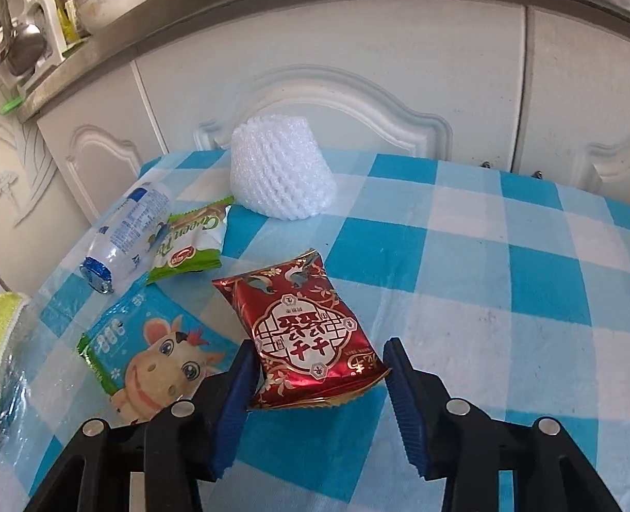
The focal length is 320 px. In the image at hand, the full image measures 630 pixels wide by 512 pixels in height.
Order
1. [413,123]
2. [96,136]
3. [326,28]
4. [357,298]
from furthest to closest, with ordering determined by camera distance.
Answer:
[96,136] → [413,123] → [326,28] → [357,298]

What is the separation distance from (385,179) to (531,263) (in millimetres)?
132

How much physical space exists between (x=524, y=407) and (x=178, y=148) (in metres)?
0.43

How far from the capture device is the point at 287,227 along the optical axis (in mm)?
223

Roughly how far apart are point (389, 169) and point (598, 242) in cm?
18.6

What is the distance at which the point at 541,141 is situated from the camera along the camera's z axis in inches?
8.44

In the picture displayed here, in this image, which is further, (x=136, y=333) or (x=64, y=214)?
(x=64, y=214)

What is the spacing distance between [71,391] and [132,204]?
14.0 centimetres

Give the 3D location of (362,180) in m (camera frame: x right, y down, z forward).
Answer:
(0.039, -0.062, 0.253)

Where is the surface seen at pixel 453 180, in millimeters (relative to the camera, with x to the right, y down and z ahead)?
(113, -63, 238)

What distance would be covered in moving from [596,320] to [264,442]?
0.19 metres

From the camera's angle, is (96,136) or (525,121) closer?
(525,121)

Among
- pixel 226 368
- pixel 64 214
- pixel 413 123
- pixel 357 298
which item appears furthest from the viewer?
pixel 64 214

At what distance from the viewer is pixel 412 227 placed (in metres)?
0.20

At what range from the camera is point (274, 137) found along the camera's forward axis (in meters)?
0.19

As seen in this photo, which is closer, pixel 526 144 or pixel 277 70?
pixel 526 144

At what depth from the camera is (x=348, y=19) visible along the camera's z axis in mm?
207

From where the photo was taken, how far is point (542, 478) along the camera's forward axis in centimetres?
4.2

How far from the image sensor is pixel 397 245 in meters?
0.19

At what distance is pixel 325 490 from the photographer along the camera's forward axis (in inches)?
4.05

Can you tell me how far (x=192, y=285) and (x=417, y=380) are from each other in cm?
15.3

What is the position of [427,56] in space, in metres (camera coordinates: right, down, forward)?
(0.089, -0.162, 0.208)

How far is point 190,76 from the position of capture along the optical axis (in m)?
0.29
